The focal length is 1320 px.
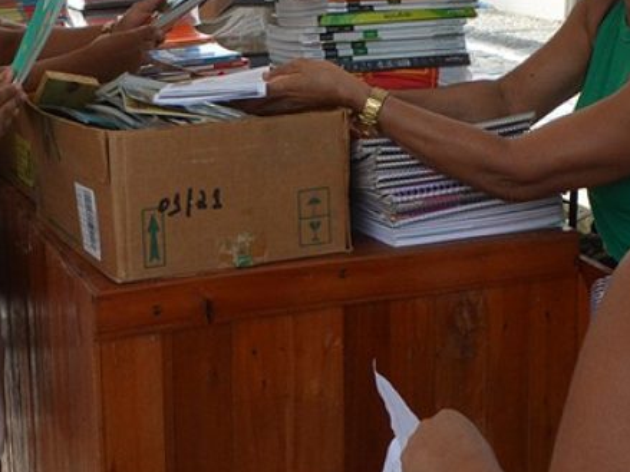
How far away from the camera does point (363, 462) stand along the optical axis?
86.5 inches

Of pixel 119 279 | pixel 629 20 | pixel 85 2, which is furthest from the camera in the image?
pixel 85 2

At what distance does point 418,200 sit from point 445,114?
0.46 meters

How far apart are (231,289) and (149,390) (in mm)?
197

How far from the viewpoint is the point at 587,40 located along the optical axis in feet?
8.49

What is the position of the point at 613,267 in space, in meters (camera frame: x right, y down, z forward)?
(0.51, 0.05, 2.25)

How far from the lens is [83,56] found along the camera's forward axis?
2.70 meters

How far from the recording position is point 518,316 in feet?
7.37

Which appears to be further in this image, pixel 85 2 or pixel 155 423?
pixel 85 2

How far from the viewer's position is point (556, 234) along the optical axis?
2.25 meters

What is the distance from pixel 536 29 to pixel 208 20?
11.4 m

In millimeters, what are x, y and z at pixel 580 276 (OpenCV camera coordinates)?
(452, 68, 2260)

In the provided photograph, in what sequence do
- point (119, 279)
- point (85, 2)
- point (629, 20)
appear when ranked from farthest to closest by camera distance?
point (85, 2)
point (629, 20)
point (119, 279)

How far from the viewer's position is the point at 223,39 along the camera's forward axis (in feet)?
10.8

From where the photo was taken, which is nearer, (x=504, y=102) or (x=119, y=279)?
(x=119, y=279)

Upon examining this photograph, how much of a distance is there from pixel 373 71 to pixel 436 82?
22 cm

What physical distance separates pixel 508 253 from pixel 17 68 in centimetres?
86

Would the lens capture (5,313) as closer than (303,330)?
No

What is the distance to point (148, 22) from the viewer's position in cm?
283

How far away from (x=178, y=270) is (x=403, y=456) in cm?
70

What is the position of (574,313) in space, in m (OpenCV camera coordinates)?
(0.44, 0.13, 2.27)

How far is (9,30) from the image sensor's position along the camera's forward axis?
321 cm

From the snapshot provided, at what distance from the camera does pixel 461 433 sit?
1.36 meters
